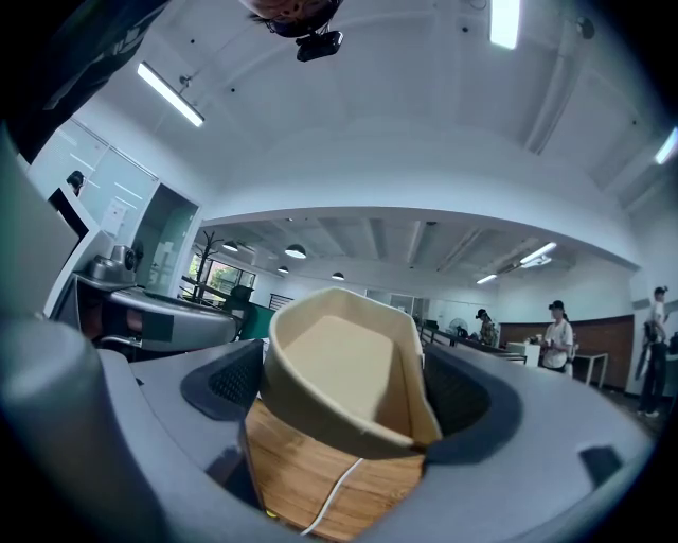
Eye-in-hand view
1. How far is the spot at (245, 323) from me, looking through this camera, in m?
Around 1.446 m.
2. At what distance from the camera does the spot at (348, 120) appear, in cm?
Its depth is about 185.4 cm.
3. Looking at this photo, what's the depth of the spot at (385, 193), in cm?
I'd say 146.5 cm.
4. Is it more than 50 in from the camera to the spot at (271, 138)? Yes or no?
Yes
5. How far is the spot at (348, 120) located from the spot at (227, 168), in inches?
About 106.9 in.
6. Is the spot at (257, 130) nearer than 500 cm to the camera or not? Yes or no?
Yes
